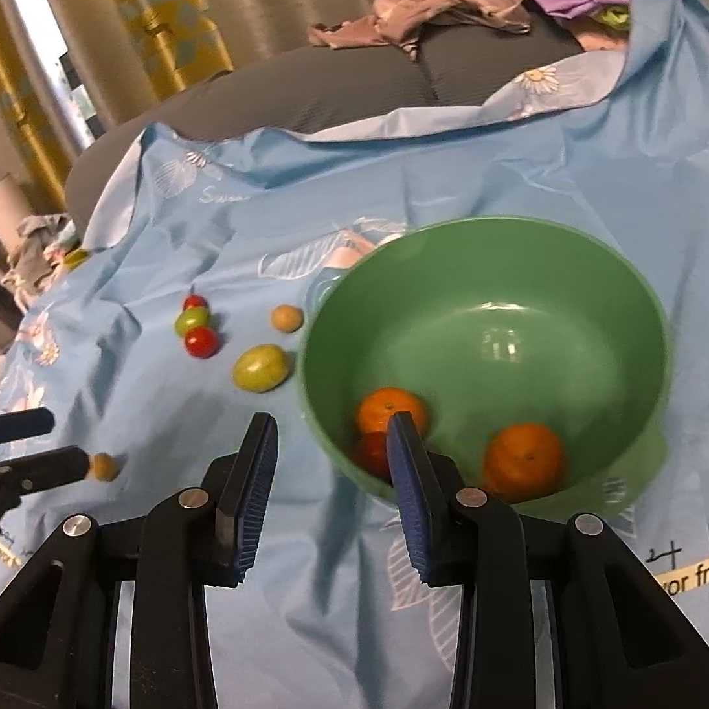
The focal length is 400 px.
Prompt: With columns numbered from the left edge, is the column shift that would bring the green bowl @ (507, 322) to the centre negative or positive?
A: positive
B: negative
Response: B

Prompt: To push the red tomato @ (202, 342) out of the shot without it ever being centred, should the camera turn right or left?
A: right
B: left
Response: A

